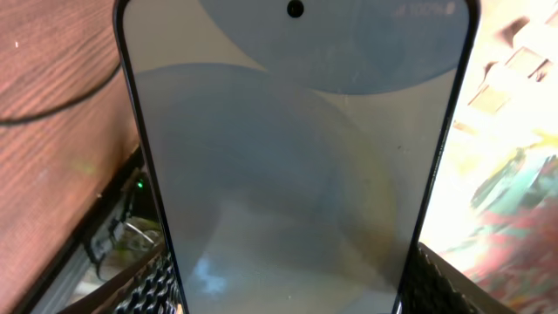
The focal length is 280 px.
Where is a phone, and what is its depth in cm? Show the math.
Pixel: (295, 92)
Endpoints: (145, 156), (439, 156)
Span in the image = 439 − 145 = 294 px
Actual span ≈ 7.6 cm
Distance = focal length × actual span / span in the image = 280 × 7.6 / 294 = 7.2 cm
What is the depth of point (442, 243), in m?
1.383
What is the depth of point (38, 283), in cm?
29.7
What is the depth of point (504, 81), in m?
0.792
